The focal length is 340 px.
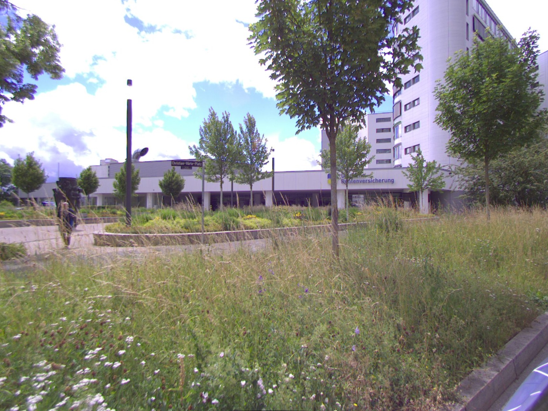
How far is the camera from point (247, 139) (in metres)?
22.5

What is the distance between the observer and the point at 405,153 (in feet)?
172

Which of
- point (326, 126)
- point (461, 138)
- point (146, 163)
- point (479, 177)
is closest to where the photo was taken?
point (326, 126)

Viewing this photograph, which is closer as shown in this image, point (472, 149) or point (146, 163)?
point (472, 149)

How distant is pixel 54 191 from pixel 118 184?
509 inches

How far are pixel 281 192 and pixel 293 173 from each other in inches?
367

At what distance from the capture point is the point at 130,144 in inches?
533

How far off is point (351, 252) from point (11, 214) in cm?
2816

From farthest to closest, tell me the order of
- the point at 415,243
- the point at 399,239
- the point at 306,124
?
the point at 399,239 → the point at 415,243 → the point at 306,124

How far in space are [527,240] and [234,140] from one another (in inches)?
626

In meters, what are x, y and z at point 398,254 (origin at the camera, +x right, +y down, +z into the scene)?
(2.43, 0.92, 6.65)

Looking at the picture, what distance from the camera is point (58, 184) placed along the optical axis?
72.9 feet

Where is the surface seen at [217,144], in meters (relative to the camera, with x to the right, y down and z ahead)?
(-3.29, -3.45, 19.75)

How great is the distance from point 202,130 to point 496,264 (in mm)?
17505

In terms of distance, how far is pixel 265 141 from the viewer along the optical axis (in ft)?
76.2

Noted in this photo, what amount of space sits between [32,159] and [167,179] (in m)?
14.0

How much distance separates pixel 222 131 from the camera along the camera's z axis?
19815 millimetres

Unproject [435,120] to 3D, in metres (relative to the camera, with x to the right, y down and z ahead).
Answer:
(5.86, -2.97, 12.33)

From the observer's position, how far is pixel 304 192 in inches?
2142

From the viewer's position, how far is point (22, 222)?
24.8 m

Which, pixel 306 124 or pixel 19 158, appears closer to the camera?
pixel 306 124

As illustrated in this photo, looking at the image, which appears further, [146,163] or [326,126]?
[146,163]

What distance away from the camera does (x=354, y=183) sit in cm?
4239
